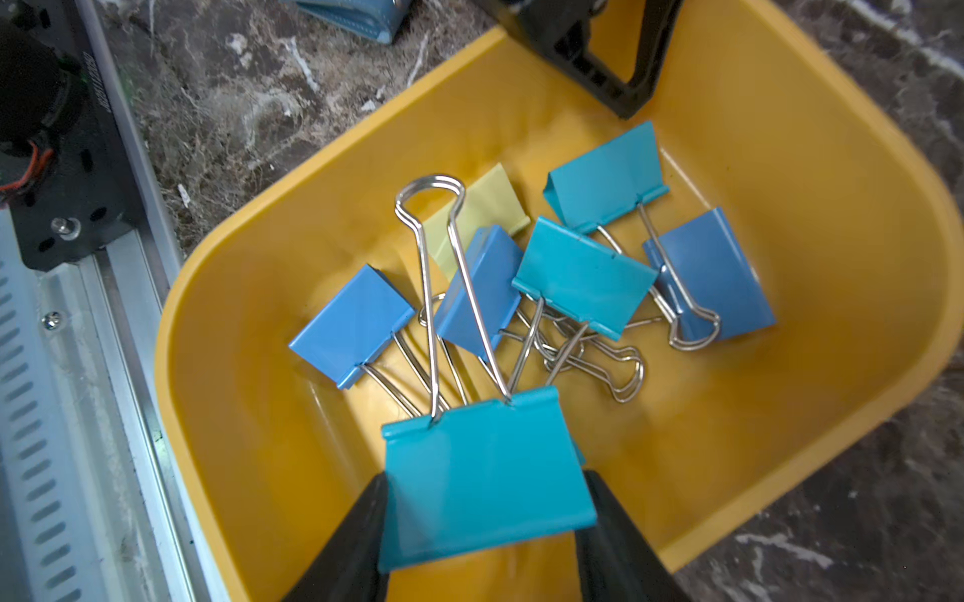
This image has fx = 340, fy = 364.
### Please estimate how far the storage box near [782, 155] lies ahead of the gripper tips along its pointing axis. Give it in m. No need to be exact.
0.08

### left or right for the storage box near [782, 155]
right

